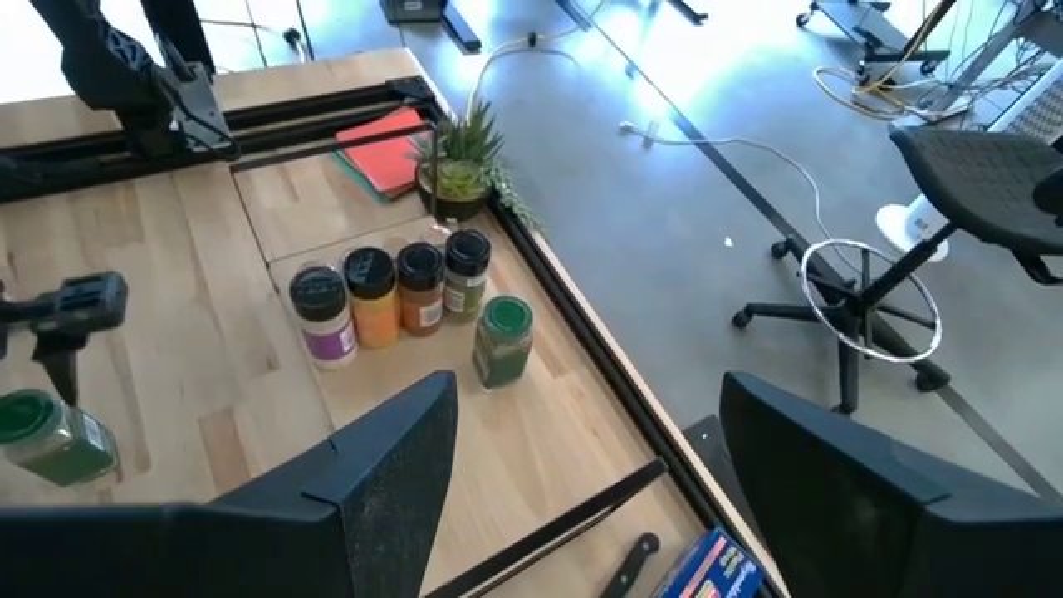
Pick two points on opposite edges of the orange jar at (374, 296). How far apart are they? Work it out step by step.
True size ≈ 4.1 cm
Endpoints: (351, 302), (396, 292)
Size in pixels = √((396 − 351)² + (302 − 292)²) = 46 px
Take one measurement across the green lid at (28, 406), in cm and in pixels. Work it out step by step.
True size ≈ 3.5 cm
Endpoints: (28, 389), (28, 436)
Size in pixels = 436 − 389 = 47 px
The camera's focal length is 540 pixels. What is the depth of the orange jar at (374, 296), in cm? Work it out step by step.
Distance = focal length × true size ÷ size in pixels = 540 × 4.1 ÷ 46 = 48.1 cm
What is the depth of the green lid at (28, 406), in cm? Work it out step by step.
Distance = focal length × true size ÷ size in pixels = 540 × 3.5 ÷ 47 = 40.2 cm
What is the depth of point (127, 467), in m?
0.490
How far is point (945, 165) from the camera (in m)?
1.274
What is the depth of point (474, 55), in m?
2.420
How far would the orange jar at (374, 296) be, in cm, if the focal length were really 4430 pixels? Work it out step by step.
Distance = focal length × true size ÷ size in pixels = 4430 × 4.1 ÷ 46 = 394.8 cm
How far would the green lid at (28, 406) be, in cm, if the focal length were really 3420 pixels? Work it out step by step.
Distance = focal length × true size ÷ size in pixels = 3420 × 3.5 ÷ 47 = 254.7 cm
